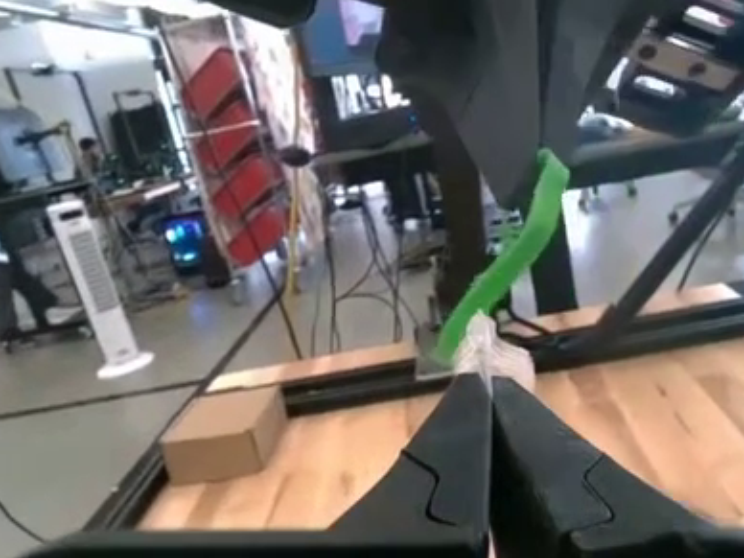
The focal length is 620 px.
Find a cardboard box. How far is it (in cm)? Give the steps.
Position in the image: (221, 440)
Edges: (161, 444), (283, 428)
Apparent size = √((283 - 161)² + (444 - 428)²) = 123 px
True size ≈ 12.8 cm
Depth = focal length × true size / apparent size = 620 × 12.8 / 123 = 64.5 cm
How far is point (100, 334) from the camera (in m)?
3.23
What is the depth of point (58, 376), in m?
3.42
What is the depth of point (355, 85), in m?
1.06
